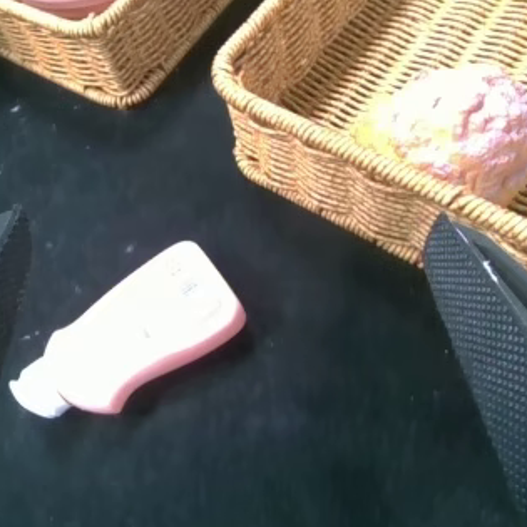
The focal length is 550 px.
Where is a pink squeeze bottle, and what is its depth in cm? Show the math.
Location: (149, 327)
Edge pixels: (32, 412), (221, 277)
Apparent span = sqrt((221 - 32)**2 + (412 - 277)**2) = 232 px
Actual span ~ 11.1 cm
Depth = focal length * actual span / apparent span = 550 * 11.1 / 232 = 26.3 cm
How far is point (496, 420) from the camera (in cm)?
9.4
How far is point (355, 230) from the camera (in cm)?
27.7
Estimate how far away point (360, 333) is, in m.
0.25
